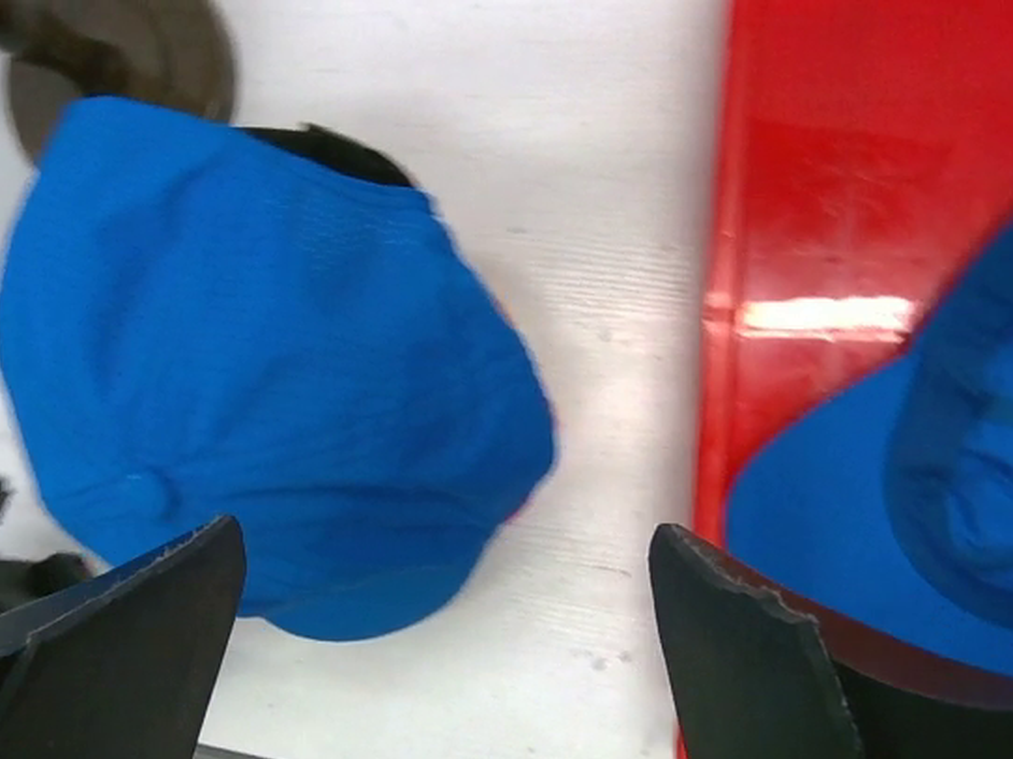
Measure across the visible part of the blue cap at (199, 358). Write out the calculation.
Real size ≈ 18.9 cm
Edges: (1, 292), (545, 474)
Size in pixels = √((545 − 1)² + (474 − 292)²) = 574 px
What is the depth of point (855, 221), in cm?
36.9
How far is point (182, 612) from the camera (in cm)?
11.9
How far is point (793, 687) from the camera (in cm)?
8.4
